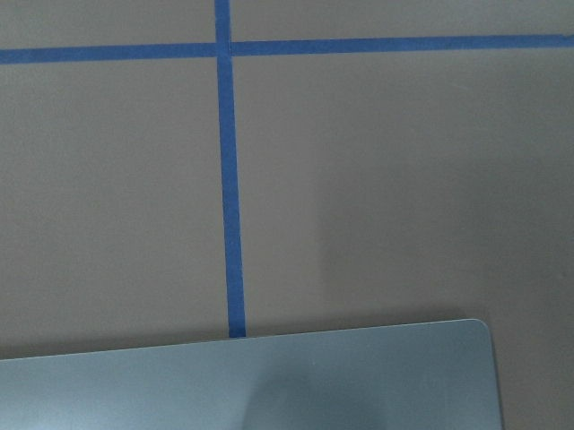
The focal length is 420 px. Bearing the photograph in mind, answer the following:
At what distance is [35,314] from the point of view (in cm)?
24.5

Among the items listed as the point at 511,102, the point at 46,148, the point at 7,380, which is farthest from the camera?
the point at 511,102

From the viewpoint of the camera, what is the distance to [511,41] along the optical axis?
0.944ft

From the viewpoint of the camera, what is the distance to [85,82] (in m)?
0.266

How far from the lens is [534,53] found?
288mm

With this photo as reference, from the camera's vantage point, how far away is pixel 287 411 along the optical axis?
0.238m

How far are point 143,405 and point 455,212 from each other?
0.221 m

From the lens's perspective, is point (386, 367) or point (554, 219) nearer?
point (386, 367)

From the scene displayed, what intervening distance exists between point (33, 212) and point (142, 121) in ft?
0.282

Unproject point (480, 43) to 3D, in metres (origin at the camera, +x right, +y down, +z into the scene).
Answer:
(0.133, -0.120, 0.286)

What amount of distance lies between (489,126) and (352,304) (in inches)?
5.92

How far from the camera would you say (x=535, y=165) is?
27.7cm

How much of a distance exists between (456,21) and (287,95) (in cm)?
13.0

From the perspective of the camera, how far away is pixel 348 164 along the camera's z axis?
0.269m

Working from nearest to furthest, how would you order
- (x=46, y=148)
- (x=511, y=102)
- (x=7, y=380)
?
1. (x=7, y=380)
2. (x=46, y=148)
3. (x=511, y=102)

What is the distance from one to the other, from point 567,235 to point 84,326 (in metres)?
0.308

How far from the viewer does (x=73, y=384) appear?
23.3 centimetres

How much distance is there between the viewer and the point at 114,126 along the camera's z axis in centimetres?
26.3

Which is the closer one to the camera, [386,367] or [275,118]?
[386,367]

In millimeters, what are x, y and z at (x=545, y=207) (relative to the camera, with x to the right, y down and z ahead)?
(170, -6, 273)

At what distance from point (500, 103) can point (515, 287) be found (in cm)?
12.3

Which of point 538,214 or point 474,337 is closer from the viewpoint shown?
point 474,337

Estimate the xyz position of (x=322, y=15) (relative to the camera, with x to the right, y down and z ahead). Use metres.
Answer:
(0.024, -0.136, 0.282)
